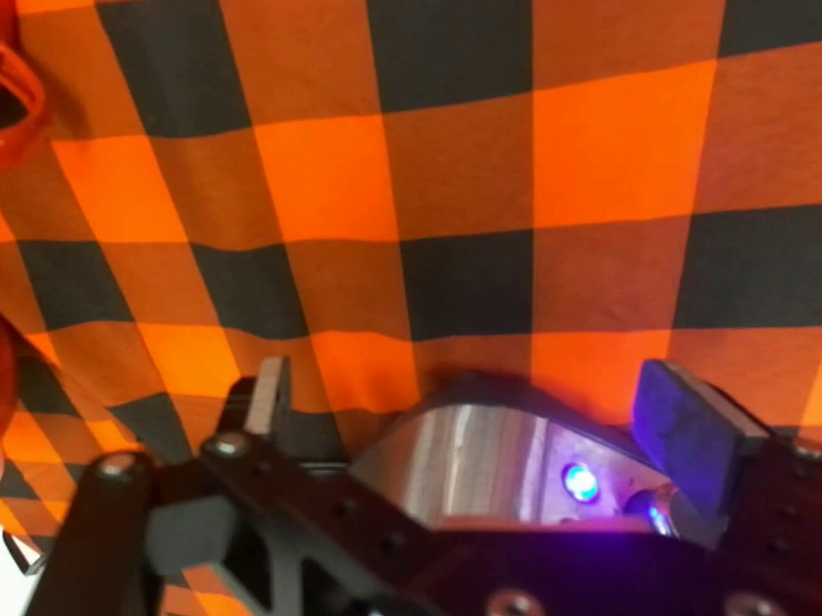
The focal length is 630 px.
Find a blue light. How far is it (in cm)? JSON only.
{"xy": [579, 480], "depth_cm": 20.5}
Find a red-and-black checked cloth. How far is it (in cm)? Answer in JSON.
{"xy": [400, 191], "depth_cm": 19.5}
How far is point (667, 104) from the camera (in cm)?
15.7
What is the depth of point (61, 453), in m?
0.365
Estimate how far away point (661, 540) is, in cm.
9.5
